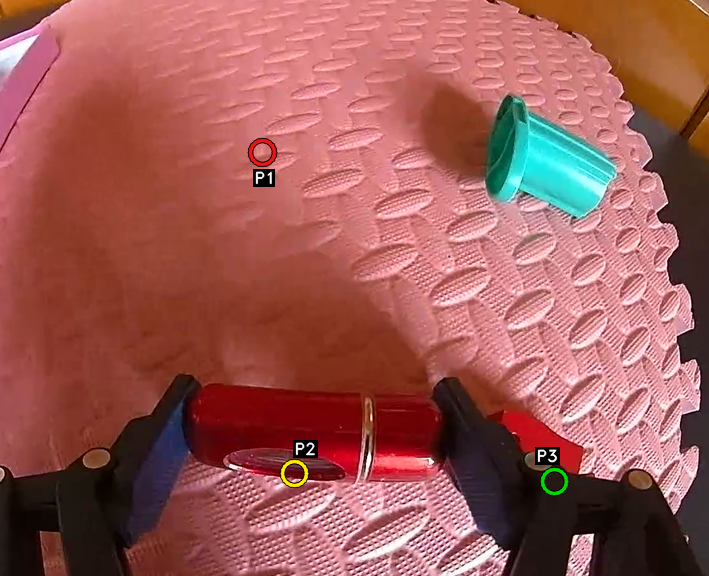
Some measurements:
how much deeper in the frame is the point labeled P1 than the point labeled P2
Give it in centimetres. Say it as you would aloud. Seven centimetres.
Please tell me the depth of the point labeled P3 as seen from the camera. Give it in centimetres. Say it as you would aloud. Seven centimetres.
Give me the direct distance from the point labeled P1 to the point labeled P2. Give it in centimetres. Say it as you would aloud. Fourteen centimetres.
